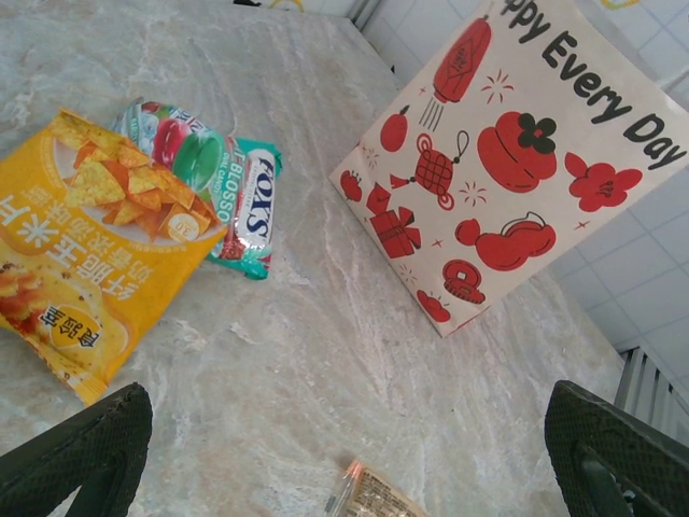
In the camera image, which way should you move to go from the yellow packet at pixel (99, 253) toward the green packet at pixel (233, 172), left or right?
right
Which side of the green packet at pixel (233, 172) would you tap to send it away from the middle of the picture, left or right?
right
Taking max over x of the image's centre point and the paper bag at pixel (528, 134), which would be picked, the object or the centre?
the object
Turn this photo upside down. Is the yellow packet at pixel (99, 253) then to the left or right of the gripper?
right
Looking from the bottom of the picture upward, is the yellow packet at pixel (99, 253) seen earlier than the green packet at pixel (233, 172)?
yes
